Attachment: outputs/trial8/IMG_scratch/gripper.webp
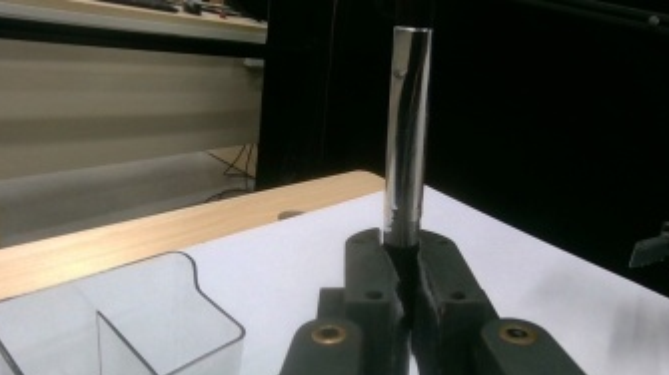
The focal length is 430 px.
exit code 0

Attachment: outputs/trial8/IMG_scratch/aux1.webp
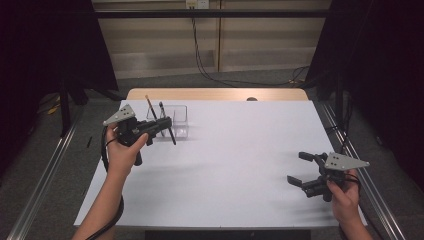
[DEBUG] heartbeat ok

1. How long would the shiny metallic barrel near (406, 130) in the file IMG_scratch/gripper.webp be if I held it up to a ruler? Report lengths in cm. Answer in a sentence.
The true length of the shiny metallic barrel near (406, 130) in the file IMG_scratch/gripper.webp, not its pixel size, is 4.3 cm.
